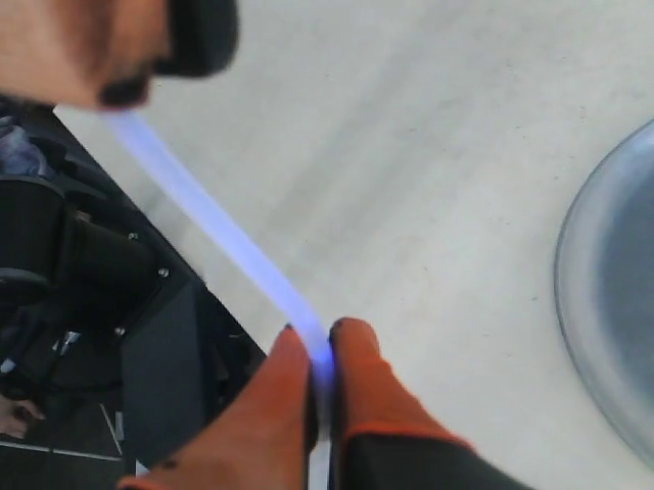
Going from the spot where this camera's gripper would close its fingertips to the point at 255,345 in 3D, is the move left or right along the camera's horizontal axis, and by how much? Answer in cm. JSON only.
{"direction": "left", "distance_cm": 6.2}

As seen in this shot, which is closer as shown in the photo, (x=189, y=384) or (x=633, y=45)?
(x=633, y=45)

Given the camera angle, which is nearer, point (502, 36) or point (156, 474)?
point (156, 474)

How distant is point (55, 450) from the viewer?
1713 millimetres

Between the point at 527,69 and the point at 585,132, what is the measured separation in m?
0.077

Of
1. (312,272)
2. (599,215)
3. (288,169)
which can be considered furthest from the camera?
(288,169)

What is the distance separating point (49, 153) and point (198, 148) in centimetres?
80.1

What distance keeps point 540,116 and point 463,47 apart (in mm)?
107

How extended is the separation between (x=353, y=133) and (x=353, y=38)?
12.1 centimetres

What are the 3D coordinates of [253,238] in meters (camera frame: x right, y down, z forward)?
(-0.070, 0.015, 0.492)

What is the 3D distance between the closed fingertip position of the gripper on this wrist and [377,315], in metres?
0.278

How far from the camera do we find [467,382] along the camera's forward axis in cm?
34.0

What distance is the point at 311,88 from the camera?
53.5 centimetres

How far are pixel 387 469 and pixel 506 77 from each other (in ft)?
1.344

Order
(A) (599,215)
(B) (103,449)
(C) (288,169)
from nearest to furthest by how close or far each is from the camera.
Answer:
(A) (599,215)
(C) (288,169)
(B) (103,449)

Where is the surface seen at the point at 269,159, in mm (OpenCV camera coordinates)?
(-59, -66, 525)

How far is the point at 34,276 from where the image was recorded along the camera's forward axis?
410 millimetres

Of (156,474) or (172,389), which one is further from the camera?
(172,389)

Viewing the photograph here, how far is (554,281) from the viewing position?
33.4cm

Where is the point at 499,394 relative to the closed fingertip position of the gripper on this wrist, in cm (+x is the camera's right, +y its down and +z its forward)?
(11.3, 7.9, 20.7)

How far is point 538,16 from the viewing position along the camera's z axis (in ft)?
1.388

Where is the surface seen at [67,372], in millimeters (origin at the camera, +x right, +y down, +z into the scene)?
(-259, 150, 511)

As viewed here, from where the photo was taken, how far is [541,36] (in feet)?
1.359

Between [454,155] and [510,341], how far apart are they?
0.155 meters

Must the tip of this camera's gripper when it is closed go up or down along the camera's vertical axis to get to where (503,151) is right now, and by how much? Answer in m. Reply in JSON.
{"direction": "up", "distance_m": 0.087}

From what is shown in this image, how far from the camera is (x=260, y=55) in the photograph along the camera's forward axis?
0.606m

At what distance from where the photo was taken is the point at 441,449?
6.8 centimetres
